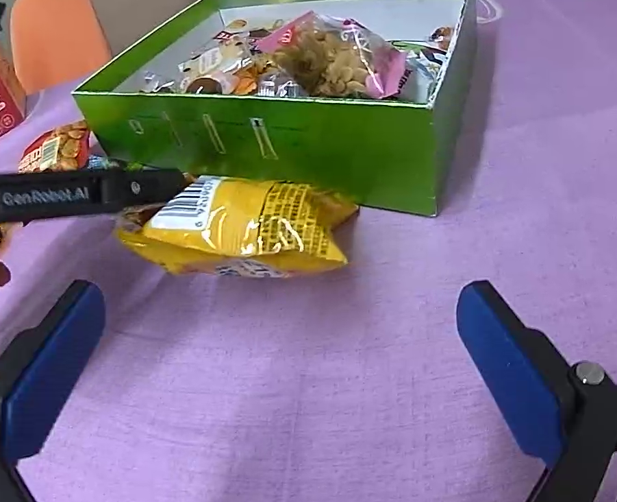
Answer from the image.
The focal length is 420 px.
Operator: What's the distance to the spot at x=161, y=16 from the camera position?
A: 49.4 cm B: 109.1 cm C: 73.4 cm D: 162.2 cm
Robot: C: 73.4 cm
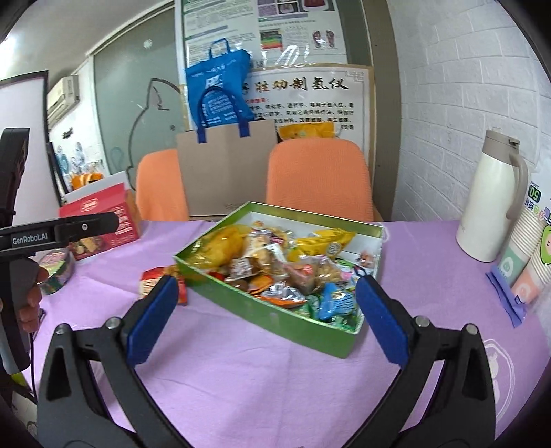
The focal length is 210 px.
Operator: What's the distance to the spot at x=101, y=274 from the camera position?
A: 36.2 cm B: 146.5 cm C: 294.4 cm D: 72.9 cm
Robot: A: 36.2 cm
